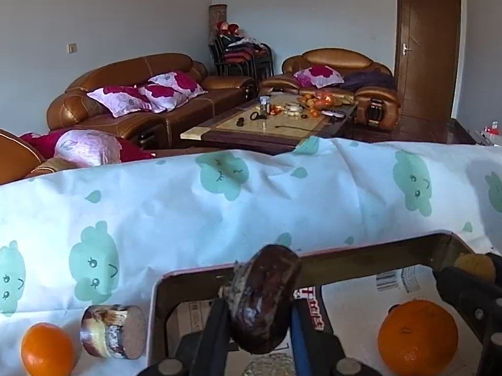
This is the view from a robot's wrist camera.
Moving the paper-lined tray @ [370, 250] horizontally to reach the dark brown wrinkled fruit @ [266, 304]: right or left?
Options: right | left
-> left
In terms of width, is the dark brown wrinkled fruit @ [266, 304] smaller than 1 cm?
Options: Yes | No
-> No
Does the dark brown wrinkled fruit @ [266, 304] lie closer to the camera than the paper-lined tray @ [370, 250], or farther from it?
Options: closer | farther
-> closer
